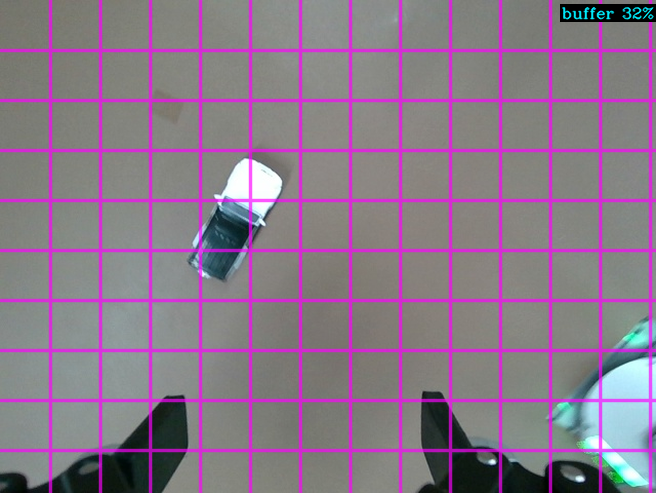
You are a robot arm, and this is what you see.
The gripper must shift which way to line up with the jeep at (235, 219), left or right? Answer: left
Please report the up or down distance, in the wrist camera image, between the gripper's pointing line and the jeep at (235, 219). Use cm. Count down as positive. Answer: -7.3
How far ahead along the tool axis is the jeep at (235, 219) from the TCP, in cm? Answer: 25.1
